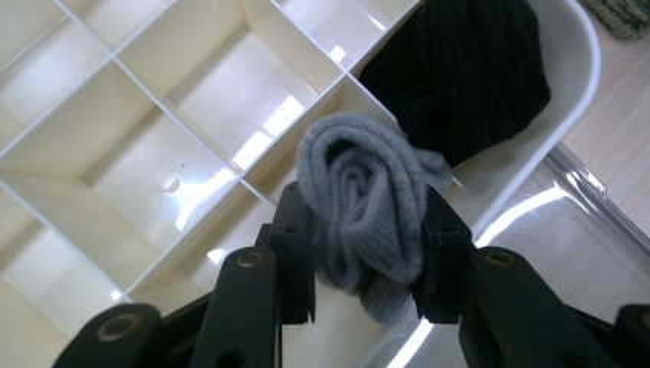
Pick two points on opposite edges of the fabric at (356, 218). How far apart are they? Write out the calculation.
Physical size ≈ 4.4 cm
Endpoints: (334, 285), (387, 128)
Apparent size = √((387 − 334)² + (285 − 128)²) = 166 px
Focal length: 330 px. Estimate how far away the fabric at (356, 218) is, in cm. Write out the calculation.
Distance = focal length × physical size ÷ apparent size = 330 × 4.4 ÷ 166 = 8.7 cm
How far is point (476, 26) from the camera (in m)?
0.109
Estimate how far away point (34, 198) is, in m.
0.119
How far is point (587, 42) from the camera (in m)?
0.108
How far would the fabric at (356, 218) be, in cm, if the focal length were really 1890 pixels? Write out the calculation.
Distance = focal length × physical size ÷ apparent size = 1890 × 4.4 ÷ 166 = 50.1 cm
